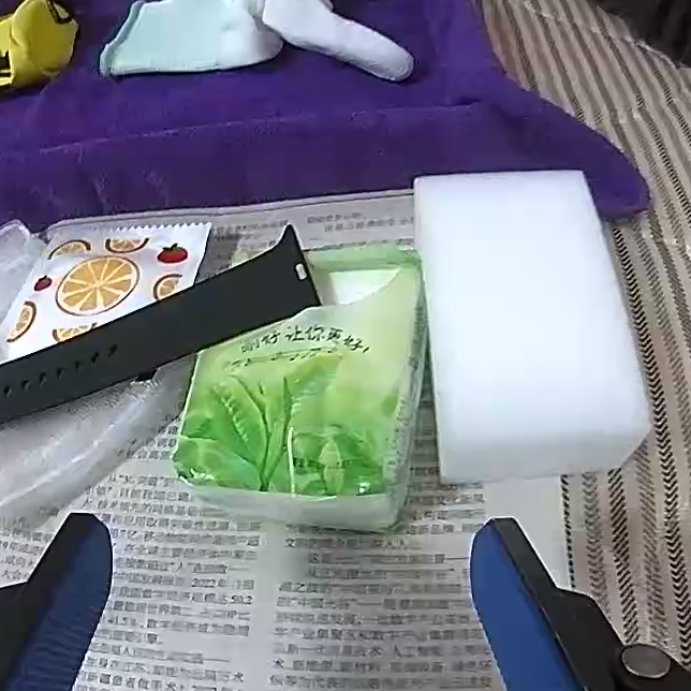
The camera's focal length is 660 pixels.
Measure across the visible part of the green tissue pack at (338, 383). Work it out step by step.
Real size ≈ 5.8 cm
Edge pixels: (198, 361), (420, 396)
Apparent size = √((420 - 198)² + (396 - 361)²) = 225 px
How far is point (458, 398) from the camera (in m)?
0.15
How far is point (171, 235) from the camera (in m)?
0.22
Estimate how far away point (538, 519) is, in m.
0.15
